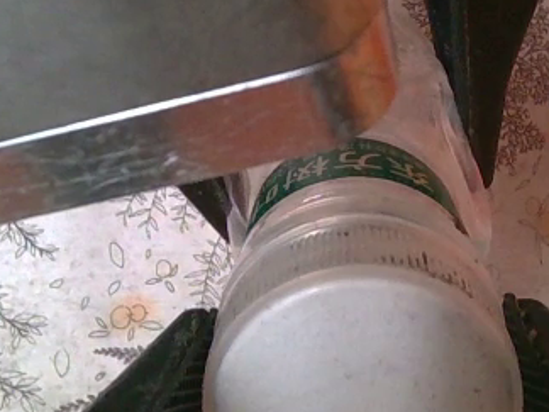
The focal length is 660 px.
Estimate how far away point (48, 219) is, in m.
0.251
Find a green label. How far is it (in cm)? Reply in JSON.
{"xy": [365, 158], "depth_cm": 10.1}
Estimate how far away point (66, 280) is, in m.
0.252
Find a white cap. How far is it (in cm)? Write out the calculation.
Pixel: (365, 380)
Edges: (209, 365), (517, 365)
Apparent span = 517 - 209 = 308 px
Real span: about 3.6 cm
Depth = focal length * real span / apparent span = 660 * 3.6 / 308 = 7.7 cm
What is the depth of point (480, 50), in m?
0.118
